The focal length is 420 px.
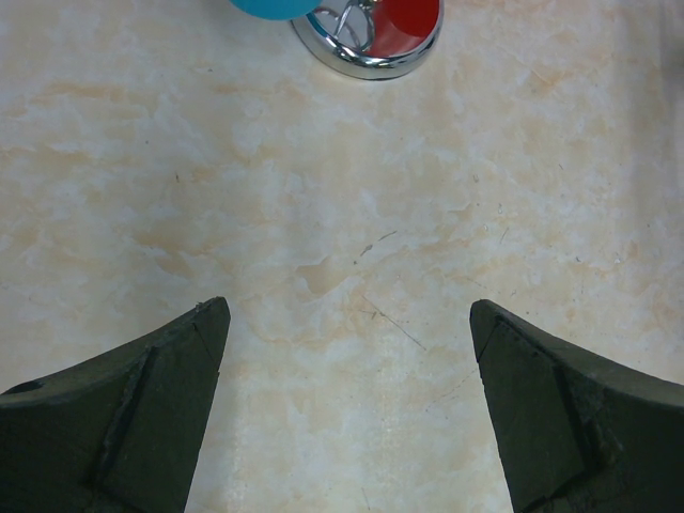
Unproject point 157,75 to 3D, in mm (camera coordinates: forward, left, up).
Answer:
(319, 146, 140)

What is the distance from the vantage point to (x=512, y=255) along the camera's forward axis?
402 millimetres

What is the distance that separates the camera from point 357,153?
363 millimetres

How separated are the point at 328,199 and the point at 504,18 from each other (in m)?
0.273

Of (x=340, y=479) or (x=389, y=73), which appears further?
(x=389, y=73)

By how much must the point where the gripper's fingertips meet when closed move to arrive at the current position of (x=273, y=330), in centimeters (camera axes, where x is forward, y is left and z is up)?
(18.1, 6.0, -3.9)

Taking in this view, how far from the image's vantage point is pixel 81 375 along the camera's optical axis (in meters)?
0.082

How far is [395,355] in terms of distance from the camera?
359 millimetres

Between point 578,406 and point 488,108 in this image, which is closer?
point 578,406

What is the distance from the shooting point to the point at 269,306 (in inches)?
13.05

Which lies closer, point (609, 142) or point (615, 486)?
point (615, 486)

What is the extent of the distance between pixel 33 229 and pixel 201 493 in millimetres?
224

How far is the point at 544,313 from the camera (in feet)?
1.340

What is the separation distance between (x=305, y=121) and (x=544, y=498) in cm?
31.9

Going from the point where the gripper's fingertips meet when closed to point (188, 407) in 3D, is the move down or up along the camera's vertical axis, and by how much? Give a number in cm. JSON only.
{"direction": "down", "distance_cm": 2.2}

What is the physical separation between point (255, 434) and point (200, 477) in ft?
0.160

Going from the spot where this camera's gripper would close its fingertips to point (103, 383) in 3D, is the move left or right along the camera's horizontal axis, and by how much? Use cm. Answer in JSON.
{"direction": "left", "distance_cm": 4.7}

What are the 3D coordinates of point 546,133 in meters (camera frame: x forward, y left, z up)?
(0.427, -0.205, 0.128)

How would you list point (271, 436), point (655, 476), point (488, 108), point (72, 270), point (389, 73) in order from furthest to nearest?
point (488, 108) → point (389, 73) → point (271, 436) → point (72, 270) → point (655, 476)

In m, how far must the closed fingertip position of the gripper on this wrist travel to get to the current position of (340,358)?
0.206

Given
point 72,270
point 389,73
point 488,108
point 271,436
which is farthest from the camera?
point 488,108

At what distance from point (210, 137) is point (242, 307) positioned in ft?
0.446

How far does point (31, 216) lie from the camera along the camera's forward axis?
0.942ft

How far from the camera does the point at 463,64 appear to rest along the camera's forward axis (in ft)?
1.322

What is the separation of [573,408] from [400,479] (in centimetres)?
31.4

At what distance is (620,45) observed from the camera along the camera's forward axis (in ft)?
1.537

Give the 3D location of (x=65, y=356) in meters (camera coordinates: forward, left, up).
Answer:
(0.287, 0.196, -0.069)
